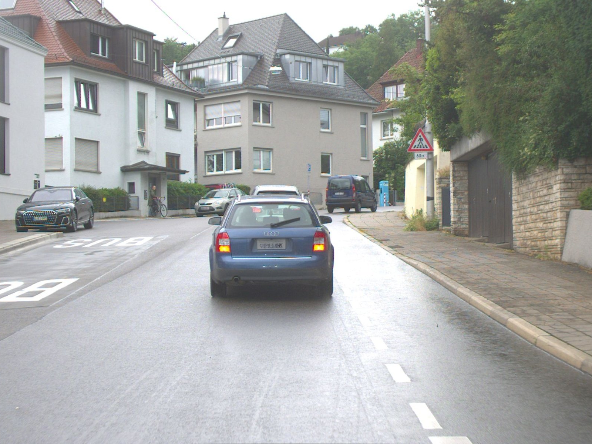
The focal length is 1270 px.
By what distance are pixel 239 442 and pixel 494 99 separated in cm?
1928

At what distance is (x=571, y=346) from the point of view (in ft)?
38.5

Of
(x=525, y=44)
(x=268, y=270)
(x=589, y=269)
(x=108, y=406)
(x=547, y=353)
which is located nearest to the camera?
(x=108, y=406)

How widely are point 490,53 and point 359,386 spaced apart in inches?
700

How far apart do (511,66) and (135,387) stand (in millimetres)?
17386

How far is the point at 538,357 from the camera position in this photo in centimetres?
1166

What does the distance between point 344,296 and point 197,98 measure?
58.3 m

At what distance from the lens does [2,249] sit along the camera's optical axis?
93.0 feet

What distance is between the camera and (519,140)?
25.5 meters

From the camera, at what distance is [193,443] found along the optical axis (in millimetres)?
7813

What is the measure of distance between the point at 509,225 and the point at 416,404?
871 inches

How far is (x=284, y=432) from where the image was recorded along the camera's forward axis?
825 centimetres

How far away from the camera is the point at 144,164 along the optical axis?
67247 mm

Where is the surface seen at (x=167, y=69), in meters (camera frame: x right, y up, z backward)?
(-7.36, 8.74, -72.78)

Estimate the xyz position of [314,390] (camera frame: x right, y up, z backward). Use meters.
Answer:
(0.14, -1.30, -9.82)

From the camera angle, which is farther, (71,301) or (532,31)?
(532,31)

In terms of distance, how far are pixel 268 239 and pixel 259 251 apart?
200 millimetres

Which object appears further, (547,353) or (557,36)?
(557,36)

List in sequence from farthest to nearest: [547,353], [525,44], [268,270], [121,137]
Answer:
[121,137]
[525,44]
[268,270]
[547,353]

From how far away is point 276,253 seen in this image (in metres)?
16.6

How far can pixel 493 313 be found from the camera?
1525cm

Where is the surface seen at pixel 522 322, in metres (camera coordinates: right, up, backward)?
(2.47, -1.09, -13.85)

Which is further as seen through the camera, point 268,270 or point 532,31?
point 532,31
